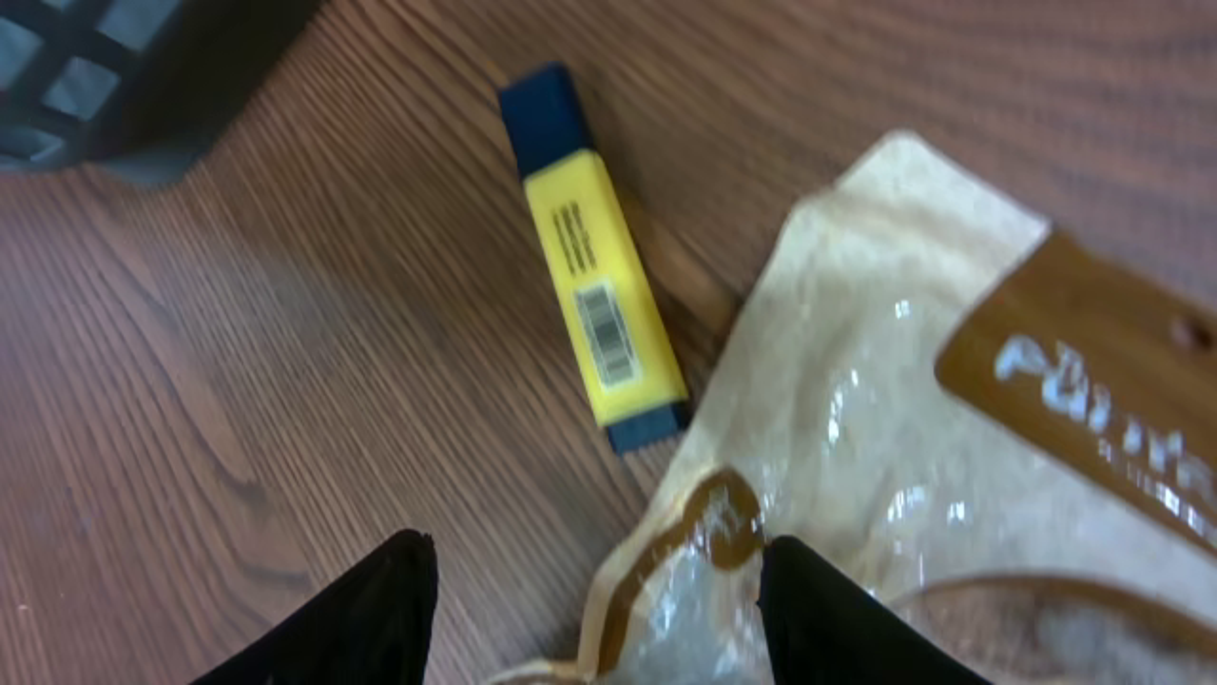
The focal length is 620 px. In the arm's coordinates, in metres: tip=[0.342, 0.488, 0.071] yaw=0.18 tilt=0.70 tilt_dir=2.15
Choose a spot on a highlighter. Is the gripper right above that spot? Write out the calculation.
Highlighter: at (611, 313)
Going straight down, the gripper lands at: (677, 532)
Gap right in the image: about -0.017 m
Gap up in the image: about 0.056 m
Image right, in the arm's axes = (cos(yaw), sin(yaw)) = (cos(0.18), sin(0.18)) = (0.984, 0.179)
Image up, in the arm's axes = (-sin(yaw), cos(yaw)) = (-0.179, 0.984)
Move = gap right * image right + gap up * image up = -0.017 * (0.984, 0.179) + 0.056 * (-0.179, 0.984) = (-0.027, 0.052) m
New position = tip + move = (0.342, 0.488) + (-0.027, 0.052) = (0.315, 0.540) m
Length of the move = sqrt((-0.027)^2 + 0.052^2) = 0.059 m
Lined up (within 0.02 m)? 0.059 >= 0.02, so no
